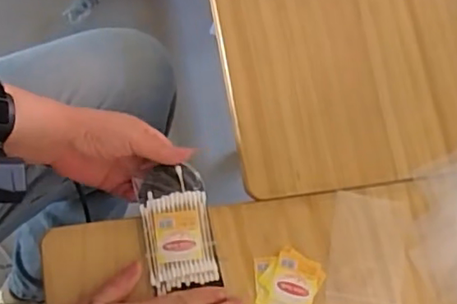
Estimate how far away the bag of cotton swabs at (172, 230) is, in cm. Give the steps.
Opposite edges: (165, 166), (186, 289)
Real size: about 11.0 cm
Apparent size = sqrt((186 - 165)^2 + (289 - 166)^2) = 125 px
Focal length: about 590 px
Distance = focal length * real size / apparent size = 590 * 11.0 / 125 = 51.9 cm
